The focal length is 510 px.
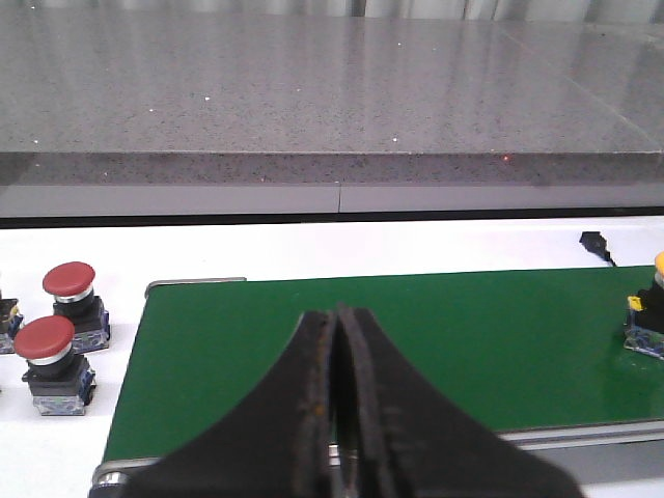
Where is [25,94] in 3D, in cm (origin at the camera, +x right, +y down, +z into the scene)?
(-38.9, -16.8, 65.3)

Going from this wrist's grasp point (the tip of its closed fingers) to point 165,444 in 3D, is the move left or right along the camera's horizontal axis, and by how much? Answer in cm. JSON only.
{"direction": "left", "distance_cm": 9.8}

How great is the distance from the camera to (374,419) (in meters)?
0.068

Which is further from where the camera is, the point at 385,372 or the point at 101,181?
the point at 101,181

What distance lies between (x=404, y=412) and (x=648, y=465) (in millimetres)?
388

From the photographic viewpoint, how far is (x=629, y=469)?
1.184 feet

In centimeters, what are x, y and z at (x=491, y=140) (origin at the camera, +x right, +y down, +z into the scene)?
(18.6, -10.3, 60.4)

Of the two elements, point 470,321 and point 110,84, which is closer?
point 470,321

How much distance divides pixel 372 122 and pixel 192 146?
0.221 meters

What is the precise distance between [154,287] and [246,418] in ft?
1.211

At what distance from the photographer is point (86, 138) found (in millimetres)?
563

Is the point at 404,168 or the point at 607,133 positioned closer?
the point at 404,168

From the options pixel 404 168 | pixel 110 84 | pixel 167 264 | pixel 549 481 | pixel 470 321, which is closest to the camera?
pixel 549 481

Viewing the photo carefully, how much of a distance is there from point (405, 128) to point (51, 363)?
444mm

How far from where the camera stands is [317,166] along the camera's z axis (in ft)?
1.882

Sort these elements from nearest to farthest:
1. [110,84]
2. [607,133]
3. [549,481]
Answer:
[549,481] → [607,133] → [110,84]

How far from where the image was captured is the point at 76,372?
378 millimetres

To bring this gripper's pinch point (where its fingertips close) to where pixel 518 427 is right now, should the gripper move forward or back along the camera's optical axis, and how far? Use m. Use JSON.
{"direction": "forward", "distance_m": 0.205}

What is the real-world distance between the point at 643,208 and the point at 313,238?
16.75 inches

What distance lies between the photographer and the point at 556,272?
1.477ft

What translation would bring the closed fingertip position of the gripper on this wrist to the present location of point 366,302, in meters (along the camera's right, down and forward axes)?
(0.028, 0.027, 0.293)

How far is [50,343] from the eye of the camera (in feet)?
1.158

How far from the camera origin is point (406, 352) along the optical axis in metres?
0.369

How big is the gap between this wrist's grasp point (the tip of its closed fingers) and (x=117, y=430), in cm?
24.7

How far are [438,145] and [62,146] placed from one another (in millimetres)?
408

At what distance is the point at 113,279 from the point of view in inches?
20.46

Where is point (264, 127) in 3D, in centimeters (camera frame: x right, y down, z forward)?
(-8.2, -12.0, 61.0)
